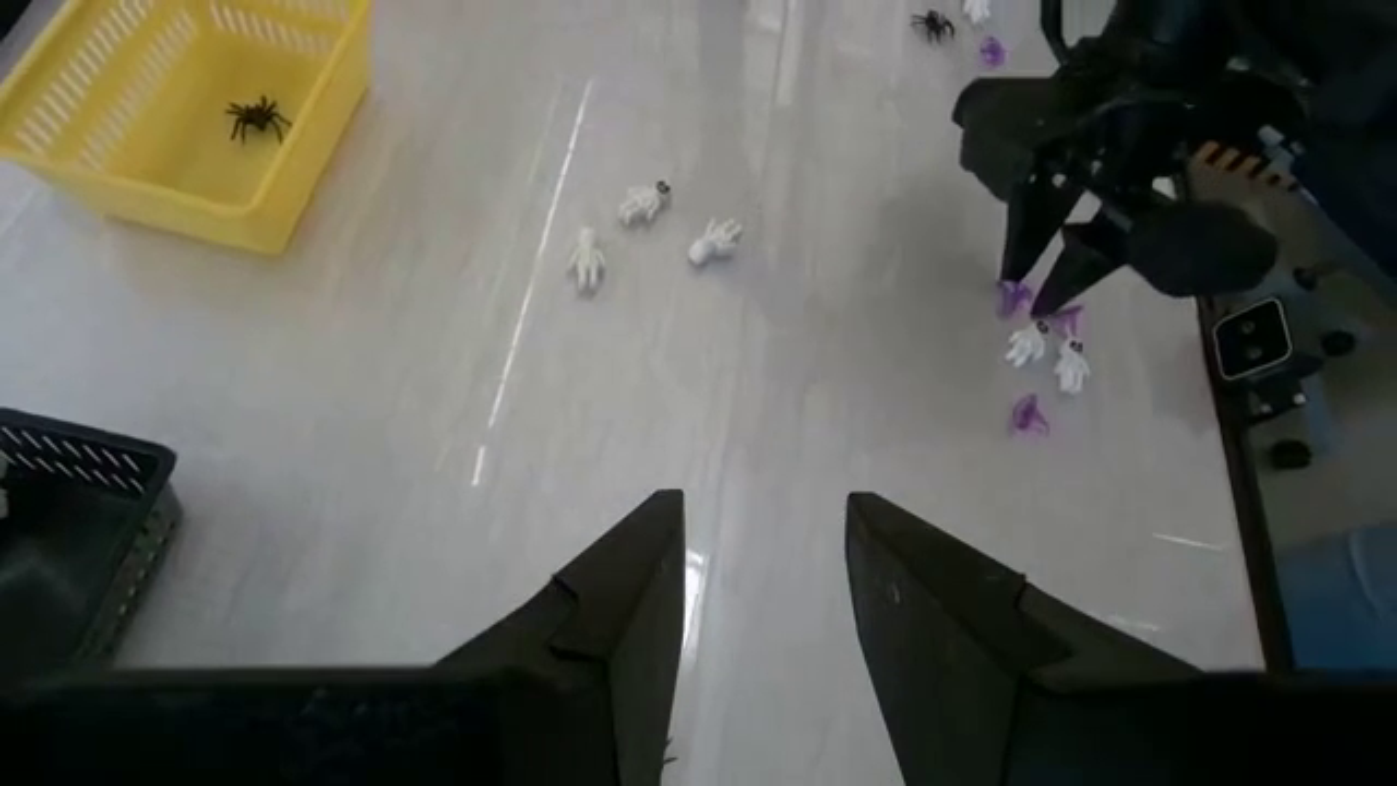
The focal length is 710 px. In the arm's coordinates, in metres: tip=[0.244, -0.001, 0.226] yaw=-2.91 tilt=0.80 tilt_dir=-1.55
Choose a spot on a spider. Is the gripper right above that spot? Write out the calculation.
Spider: at (258, 116)
Where the gripper would land: (621, 654)
Gap right in the image ≈ -0.207 m
Gap up in the image ≈ 0.265 m
Image right, in the arm's axes = (cos(yaw), sin(yaw)) = (cos(-2.91), sin(-2.91)) = (-0.973, -0.230)
Image up, in the arm's axes = (-sin(yaw), cos(yaw)) = (0.230, -0.973)
Move = gap right · image right + gap up · image up = -0.207 · (-0.973, -0.230) + 0.265 · (0.230, -0.973) = (0.262, -0.210) m
New position = tip + move = (0.244, -0.001) + (0.262, -0.210) = (0.506, -0.211) m
Length of the move = √(0.262² + (-0.210)²) = 0.336 m
Lined up (within 0.02 m)? 0.336 ≥ 0.02, so no
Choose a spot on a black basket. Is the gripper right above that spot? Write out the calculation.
Black basket: at (94, 505)
Where the gripper would land: (621, 654)
Gap right in the image ≈ -0.222 m
Gap up in the image ≈ 0.053 m
Image right, in the arm's axes = (cos(yaw), sin(yaw)) = (cos(-2.91), sin(-2.91)) = (-0.973, -0.230)
Image up, in the arm's axes = (-sin(yaw), cos(yaw)) = (0.230, -0.973)
Move = gap right · image right + gap up · image up = -0.222 · (-0.973, -0.230) + 0.053 · (0.230, -0.973) = (0.228, -0.001) m
New position = tip + move = (0.244, -0.001) + (0.228, -0.001) = (0.472, -0.002) m
Length of the move = √(0.228² + (-0.001)²) = 0.228 m
Lined up (within 0.02 m)? 0.228 ≥ 0.02, so no
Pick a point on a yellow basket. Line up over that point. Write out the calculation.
Yellow basket: at (123, 86)
Where the gripper would land: (621, 654)
Gap right in the image ≈ -0.260 m
Gap up in the image ≈ 0.257 m
Image right, in the arm's axes = (cos(yaw), sin(yaw)) = (cos(-2.91), sin(-2.91)) = (-0.973, -0.230)
Image up, in the arm's axes = (-sin(yaw), cos(yaw)) = (0.230, -0.973)
Move = gap right · image right + gap up · image up = -0.260 · (-0.973, -0.230) + 0.257 · (0.230, -0.973) = (0.312, -0.190) m
New position = tip + move = (0.244, -0.001) + (0.312, -0.190) = (0.556, -0.191) m
Length of the move = √(0.312² + (-0.190)²) = 0.365 m
Lined up already (within 0.02 m)? 0.365 ≥ 0.02, so no
